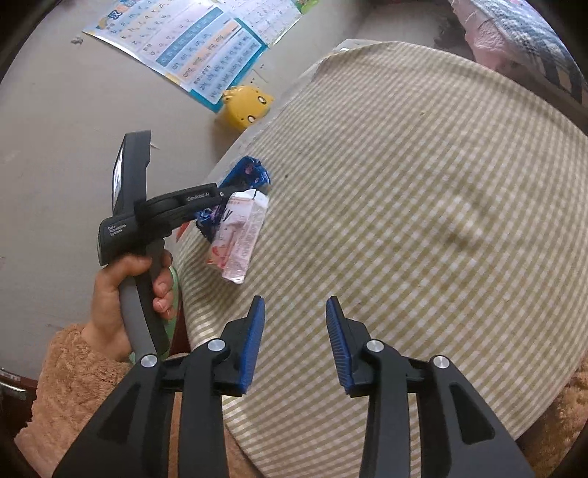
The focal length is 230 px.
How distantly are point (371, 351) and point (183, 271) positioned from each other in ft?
1.024

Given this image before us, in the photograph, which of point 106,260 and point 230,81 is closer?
point 106,260

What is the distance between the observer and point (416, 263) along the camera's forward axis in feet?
0.522

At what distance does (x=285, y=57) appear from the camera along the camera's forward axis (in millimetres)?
705

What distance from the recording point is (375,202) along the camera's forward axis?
0.192m

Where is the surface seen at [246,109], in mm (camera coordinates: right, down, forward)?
(-151, -428, 596)

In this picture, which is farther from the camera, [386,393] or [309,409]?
[309,409]

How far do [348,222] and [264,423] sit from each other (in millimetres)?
226

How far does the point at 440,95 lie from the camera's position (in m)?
0.172

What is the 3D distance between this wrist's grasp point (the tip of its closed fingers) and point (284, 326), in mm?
89

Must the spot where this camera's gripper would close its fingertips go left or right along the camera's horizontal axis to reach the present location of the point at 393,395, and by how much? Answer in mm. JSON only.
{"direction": "right", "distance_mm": 28}

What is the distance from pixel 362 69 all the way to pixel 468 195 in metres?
0.244

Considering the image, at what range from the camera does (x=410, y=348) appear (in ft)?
0.469

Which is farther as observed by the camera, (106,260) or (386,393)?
(106,260)

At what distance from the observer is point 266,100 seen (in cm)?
64.4

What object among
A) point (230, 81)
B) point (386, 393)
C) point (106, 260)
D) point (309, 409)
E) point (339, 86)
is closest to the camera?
point (386, 393)

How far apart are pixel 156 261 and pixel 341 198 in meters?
0.187

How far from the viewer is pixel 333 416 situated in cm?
15.6

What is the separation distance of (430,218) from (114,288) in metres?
0.275

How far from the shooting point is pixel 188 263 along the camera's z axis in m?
0.314

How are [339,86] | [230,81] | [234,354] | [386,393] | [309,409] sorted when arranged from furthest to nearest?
[230,81] > [339,86] > [309,409] > [234,354] > [386,393]

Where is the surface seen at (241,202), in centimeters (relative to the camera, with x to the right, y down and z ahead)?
(-5.9, -5.0, 24.4)

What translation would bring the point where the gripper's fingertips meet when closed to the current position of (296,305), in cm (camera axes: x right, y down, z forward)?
(0.1, 1.8, 7.9)

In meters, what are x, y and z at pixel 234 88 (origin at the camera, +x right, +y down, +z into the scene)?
(-0.188, -0.495, 0.559)

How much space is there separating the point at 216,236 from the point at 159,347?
0.452 ft

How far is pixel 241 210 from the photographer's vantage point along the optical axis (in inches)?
9.44

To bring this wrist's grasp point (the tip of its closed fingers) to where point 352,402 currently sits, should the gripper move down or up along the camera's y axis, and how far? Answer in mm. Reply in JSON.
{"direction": "down", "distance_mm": 93}
